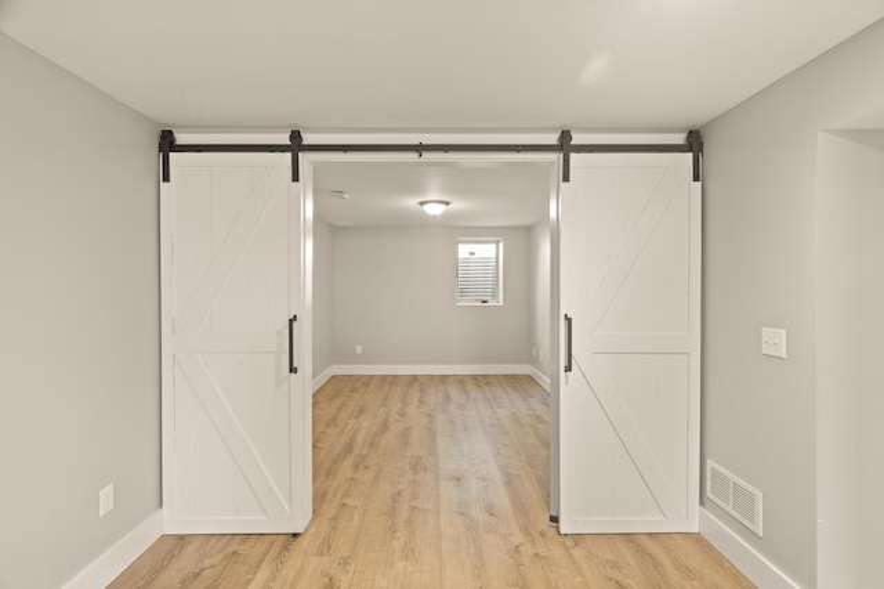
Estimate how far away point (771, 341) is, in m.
2.215
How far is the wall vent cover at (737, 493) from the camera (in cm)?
252.0
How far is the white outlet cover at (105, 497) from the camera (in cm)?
229.1
